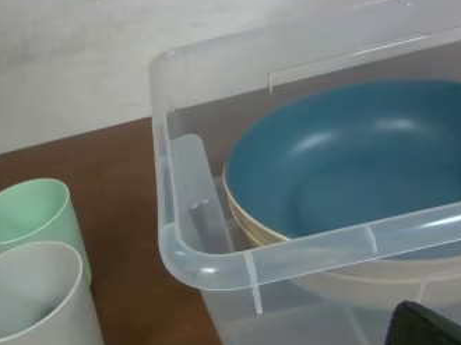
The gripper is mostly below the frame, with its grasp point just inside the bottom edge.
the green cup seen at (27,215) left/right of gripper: left
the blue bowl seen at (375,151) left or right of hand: right
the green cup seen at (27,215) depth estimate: 36 centimetres
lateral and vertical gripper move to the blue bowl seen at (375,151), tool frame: 16 centimetres to the right / 8 centimetres down
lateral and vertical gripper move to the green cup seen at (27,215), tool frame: 12 centimetres to the left / 12 centimetres down
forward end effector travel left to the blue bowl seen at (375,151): 27 centimetres
